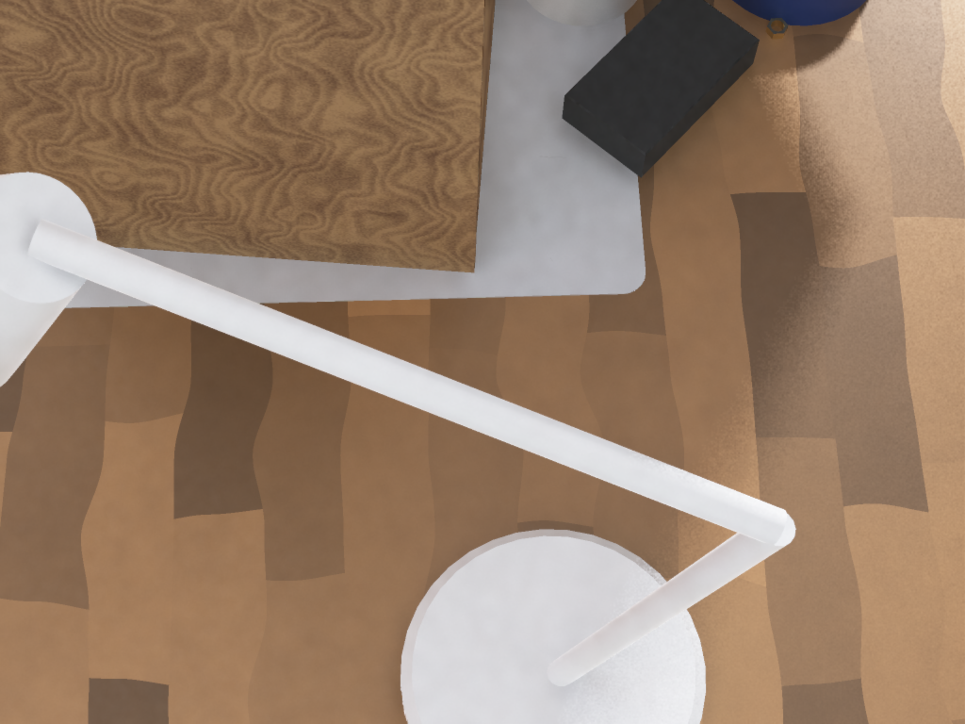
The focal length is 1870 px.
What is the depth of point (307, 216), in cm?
86.9
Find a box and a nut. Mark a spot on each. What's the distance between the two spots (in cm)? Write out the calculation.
Box: pixel (659, 81), depth ≈ 93.0 cm
Nut: pixel (779, 24), depth ≈ 97.2 cm
Difference across the image ≈ 7.6 cm
Depth difference = 97.2 - 93.0 = 4.2 cm
Distance = √(difference across the image² + depth difference²) = √(7.6² + 4.2²) = 8.7 cm
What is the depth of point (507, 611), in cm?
82.1
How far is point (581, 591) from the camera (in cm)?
82.6
